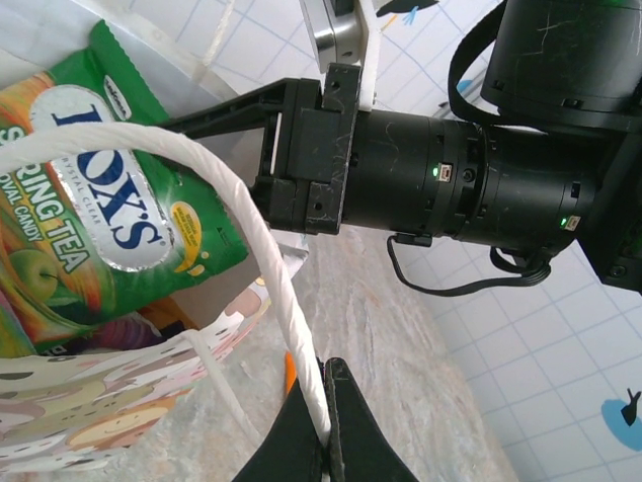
Input: Taking depth into account, what's the distance between pixel x=423, y=315 and pixel x=587, y=211?
(A) 66.7 cm (B) 136.9 cm
Output: A
Input: Depth reading at pixel x=222, y=45?
(A) 25.4 cm (B) 55.0 cm
Output: B
Input: Next: pixel x=457, y=464 or pixel x=538, y=142, which is closer to the camera?
(A) pixel x=457, y=464 (B) pixel x=538, y=142
Output: B
Input: Not the pixel distance, the real one: how far is pixel x=514, y=199 from pixel x=222, y=45?
(A) 51.2 cm (B) 105.9 cm
Output: A
Input: pixel x=423, y=315 further from lens than pixel x=592, y=157
(A) No (B) Yes
Output: B
Input: the depth at pixel x=514, y=199?
(A) 9.1 cm (B) 16.2 cm
Output: B
